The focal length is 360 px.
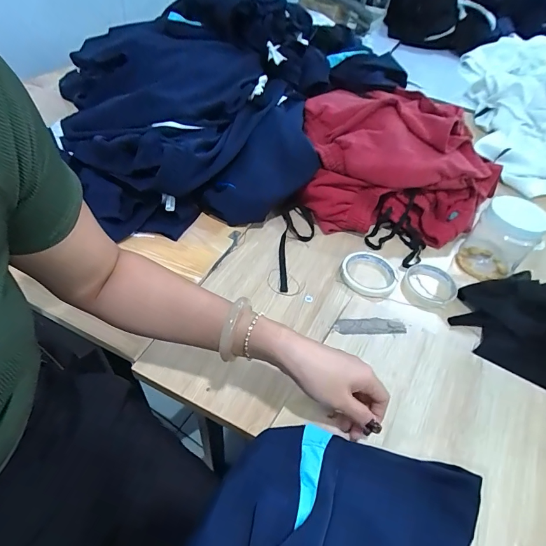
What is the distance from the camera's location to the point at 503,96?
1014 millimetres

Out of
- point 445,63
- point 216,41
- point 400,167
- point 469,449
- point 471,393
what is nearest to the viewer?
point 469,449

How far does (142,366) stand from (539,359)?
56.4 centimetres

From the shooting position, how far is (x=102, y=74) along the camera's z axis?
27.21 inches

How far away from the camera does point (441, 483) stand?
340 mm

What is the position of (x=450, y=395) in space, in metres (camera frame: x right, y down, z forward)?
(0.215, 0.149, 0.435)

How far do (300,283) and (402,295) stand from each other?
0.558 feet

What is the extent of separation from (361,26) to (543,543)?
6.165 feet

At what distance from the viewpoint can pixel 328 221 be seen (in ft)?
2.22

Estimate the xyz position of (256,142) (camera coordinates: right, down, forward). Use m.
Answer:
(-0.032, -0.253, 0.696)

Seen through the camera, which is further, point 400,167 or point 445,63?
point 445,63

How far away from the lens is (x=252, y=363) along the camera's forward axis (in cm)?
48.1

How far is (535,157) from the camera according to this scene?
901 mm

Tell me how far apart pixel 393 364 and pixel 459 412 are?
0.09m

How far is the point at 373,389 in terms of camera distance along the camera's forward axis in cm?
36.6

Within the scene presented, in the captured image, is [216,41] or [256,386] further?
[216,41]

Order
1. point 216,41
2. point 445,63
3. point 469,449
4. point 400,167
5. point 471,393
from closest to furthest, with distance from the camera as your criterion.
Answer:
point 469,449 → point 471,393 → point 400,167 → point 216,41 → point 445,63

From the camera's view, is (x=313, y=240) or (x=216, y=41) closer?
(x=313, y=240)

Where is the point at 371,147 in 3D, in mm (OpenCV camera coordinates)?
(181, -230, 655)

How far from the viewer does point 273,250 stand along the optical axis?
638mm

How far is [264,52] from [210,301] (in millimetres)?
588

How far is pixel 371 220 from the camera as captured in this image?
2.265ft

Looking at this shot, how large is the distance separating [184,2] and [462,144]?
0.65m
